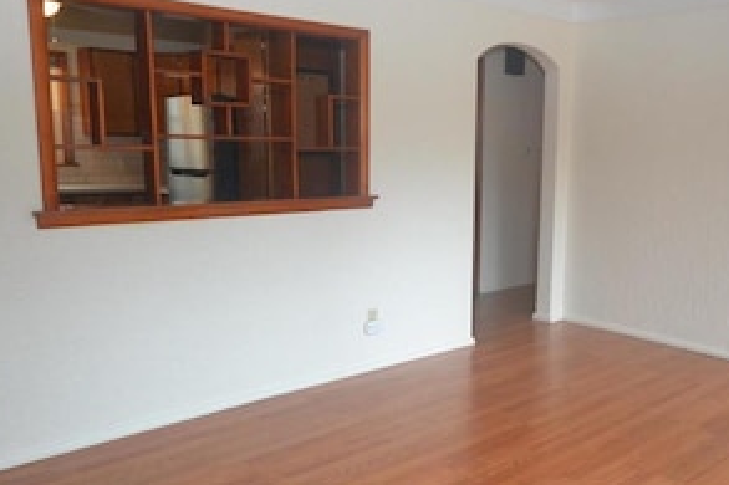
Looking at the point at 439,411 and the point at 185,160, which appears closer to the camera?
the point at 439,411

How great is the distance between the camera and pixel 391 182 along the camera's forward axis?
4216mm

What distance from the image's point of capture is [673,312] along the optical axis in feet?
14.9

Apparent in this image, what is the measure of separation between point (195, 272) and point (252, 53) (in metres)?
1.24

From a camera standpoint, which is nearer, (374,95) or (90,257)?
(90,257)

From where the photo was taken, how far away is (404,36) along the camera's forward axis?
413cm

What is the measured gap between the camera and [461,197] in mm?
4540

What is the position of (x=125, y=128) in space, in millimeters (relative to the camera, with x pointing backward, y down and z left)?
(-5970, -897, 1814)

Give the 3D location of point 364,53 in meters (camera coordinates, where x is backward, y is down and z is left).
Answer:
(-3.96, -1.04, -0.03)

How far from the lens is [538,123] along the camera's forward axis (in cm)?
645

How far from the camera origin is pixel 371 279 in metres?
4.22

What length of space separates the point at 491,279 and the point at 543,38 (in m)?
2.35

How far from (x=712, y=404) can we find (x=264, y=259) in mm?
2498

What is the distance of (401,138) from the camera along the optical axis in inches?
166

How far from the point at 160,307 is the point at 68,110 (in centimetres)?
155

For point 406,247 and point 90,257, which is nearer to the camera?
point 90,257

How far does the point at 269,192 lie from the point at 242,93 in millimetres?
545

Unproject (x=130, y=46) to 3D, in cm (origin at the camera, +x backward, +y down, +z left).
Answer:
(-570, -147, 169)

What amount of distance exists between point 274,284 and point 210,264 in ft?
1.23

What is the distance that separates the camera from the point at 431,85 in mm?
4293

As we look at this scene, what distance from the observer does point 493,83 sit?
604 centimetres
